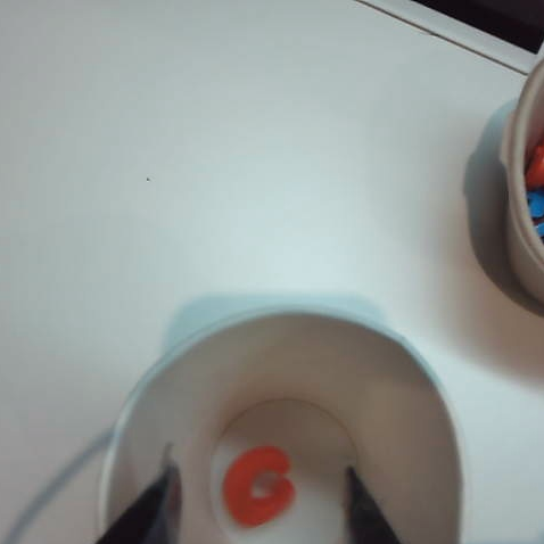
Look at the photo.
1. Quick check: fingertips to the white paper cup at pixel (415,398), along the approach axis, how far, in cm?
Approximately 2.4 centimeters
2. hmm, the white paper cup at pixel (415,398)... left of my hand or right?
Right
